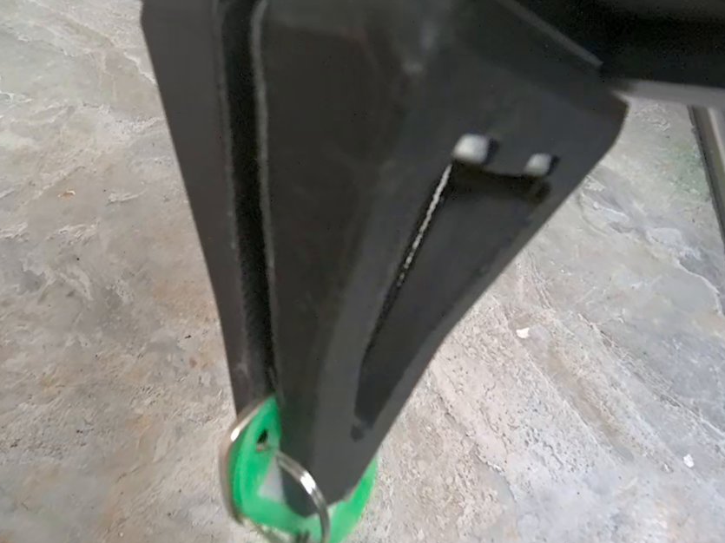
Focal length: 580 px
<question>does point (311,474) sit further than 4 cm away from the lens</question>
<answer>Yes.</answer>
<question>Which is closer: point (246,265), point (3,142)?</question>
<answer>Point (246,265).</answer>
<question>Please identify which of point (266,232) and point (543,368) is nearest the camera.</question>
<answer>Point (266,232).</answer>
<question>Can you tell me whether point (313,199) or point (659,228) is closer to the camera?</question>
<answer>Point (313,199).</answer>
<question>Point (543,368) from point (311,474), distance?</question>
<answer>23.6 cm.</answer>
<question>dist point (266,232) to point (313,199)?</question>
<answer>1.1 cm.</answer>
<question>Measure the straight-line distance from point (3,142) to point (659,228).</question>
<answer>46.0 cm.</answer>
